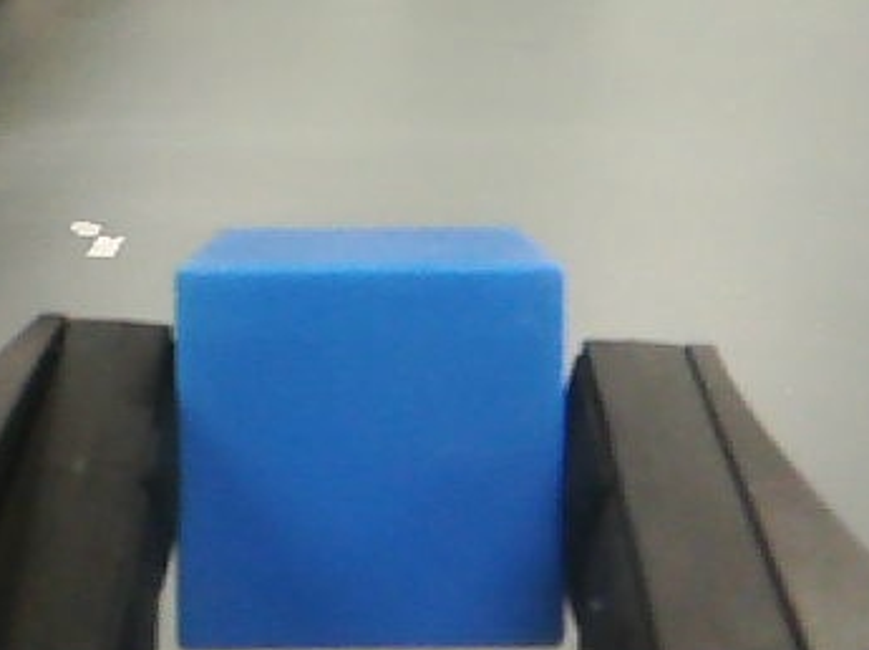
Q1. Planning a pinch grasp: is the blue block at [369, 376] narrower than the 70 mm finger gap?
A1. Yes

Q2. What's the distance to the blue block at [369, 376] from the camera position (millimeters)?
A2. Roughly 103 mm

